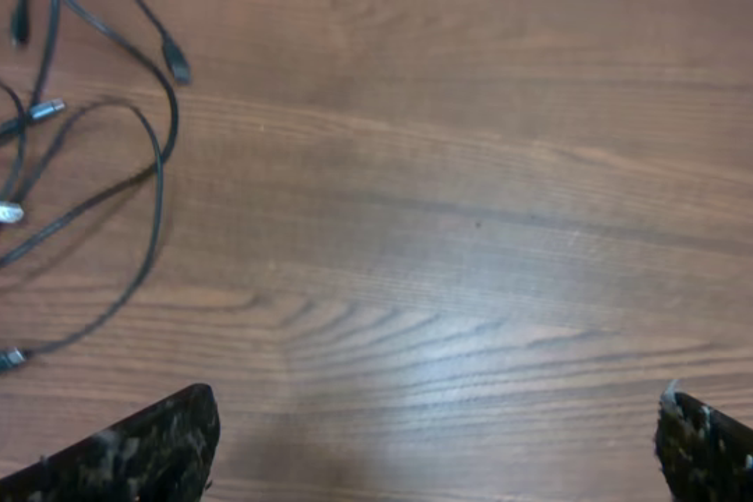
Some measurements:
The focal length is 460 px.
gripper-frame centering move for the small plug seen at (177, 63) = 22.0 cm to the left, 4.9 cm up
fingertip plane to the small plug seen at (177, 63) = 33.1 cm
